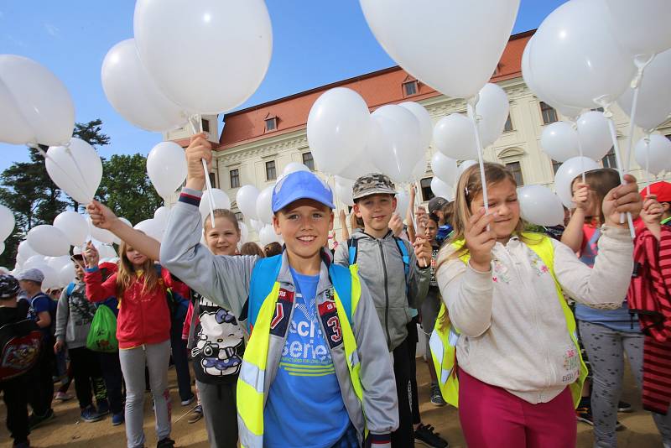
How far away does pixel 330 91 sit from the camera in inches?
153

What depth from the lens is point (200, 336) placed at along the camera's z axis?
2350mm

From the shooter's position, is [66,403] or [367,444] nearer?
[367,444]

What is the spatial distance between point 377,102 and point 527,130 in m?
8.93

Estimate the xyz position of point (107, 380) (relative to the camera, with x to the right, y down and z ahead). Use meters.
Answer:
(-2.64, 1.82, 3.93)

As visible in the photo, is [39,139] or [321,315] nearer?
[321,315]

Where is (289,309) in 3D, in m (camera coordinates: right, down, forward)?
(-0.18, 0.34, 1.35)

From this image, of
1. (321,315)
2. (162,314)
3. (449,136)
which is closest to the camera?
(321,315)

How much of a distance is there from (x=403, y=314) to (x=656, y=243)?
4.95 ft

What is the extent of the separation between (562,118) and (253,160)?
1887 centimetres

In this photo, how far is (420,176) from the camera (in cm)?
483

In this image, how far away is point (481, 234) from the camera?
1167mm

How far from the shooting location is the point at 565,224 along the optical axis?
20.2 feet

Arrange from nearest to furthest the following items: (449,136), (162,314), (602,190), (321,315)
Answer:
(321,315), (602,190), (162,314), (449,136)

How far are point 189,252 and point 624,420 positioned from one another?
3.84 meters

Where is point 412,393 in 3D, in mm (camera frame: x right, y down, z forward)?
(701, 1543, 3090)

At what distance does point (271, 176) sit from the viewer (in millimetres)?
23703

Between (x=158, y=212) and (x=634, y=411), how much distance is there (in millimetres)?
7457

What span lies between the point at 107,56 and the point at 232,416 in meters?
2.85

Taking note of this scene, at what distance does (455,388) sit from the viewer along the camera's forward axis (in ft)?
5.63

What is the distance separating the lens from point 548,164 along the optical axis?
18.4 metres

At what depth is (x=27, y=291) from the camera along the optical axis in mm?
5070

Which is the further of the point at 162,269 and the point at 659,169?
the point at 659,169
